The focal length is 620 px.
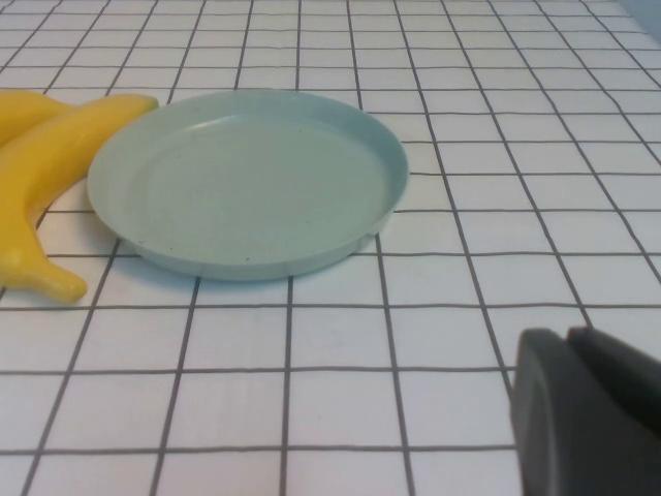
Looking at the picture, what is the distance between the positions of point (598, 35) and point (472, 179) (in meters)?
0.304

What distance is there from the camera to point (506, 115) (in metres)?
0.476

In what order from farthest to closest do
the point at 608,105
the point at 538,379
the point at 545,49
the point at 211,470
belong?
1. the point at 545,49
2. the point at 608,105
3. the point at 211,470
4. the point at 538,379

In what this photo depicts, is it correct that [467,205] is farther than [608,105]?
No

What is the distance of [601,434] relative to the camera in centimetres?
7.8

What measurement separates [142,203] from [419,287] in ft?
0.564

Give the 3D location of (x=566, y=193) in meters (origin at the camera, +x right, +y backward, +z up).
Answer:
(0.150, -0.396, 0.043)

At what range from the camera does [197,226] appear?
357 mm

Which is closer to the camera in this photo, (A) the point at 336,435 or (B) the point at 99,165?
(A) the point at 336,435

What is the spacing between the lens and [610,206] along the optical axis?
38.6 centimetres

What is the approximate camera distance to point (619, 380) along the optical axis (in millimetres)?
95

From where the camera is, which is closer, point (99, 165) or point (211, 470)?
point (211, 470)

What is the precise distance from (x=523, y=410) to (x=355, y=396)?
0.160 metres

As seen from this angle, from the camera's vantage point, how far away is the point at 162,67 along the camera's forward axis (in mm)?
535

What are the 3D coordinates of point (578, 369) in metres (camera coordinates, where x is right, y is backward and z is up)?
(0.039, -0.098, -0.017)

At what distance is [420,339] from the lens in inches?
11.75

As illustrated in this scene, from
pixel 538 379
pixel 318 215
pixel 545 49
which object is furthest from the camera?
pixel 545 49

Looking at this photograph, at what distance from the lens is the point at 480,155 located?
1.415 ft

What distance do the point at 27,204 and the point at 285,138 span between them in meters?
0.171

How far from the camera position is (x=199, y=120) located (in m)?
0.440

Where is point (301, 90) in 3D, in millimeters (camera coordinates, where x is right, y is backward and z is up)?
(-22, -505, 138)

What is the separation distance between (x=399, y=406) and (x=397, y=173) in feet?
0.559

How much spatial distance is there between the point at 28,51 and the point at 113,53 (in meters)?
0.075
